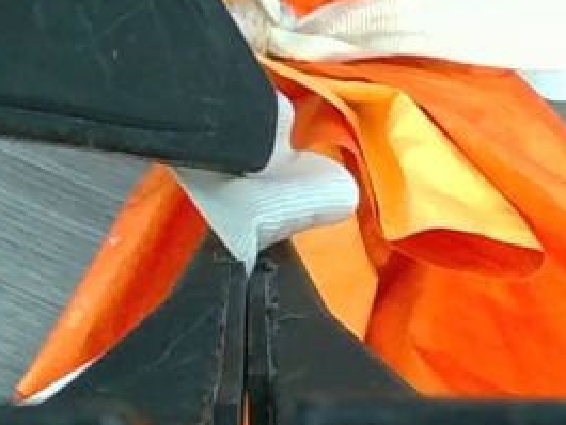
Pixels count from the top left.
What's farther from the viewpoint: the point at (107, 221) or the point at (494, 124)?
Answer:
The point at (107, 221)
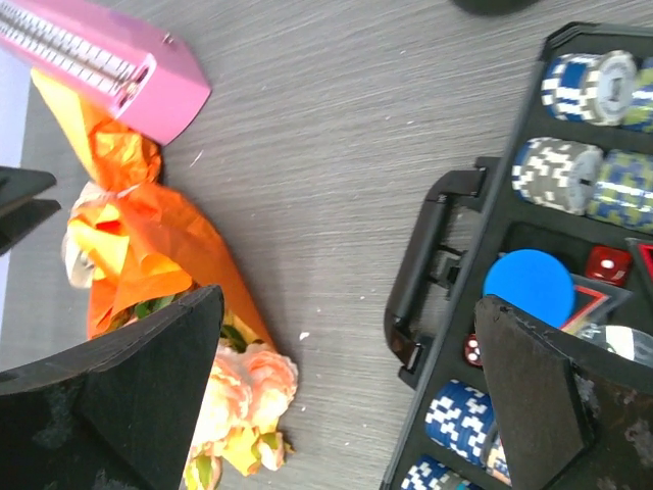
What's farther from the viewpoint: the point at (424, 70) or the point at (18, 227)?
Answer:
The point at (18, 227)
